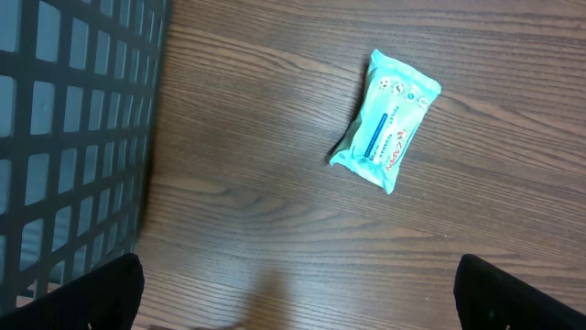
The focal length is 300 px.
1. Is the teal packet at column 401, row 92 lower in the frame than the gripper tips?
no
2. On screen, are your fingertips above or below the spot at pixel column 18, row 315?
above
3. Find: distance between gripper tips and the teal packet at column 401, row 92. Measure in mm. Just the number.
258
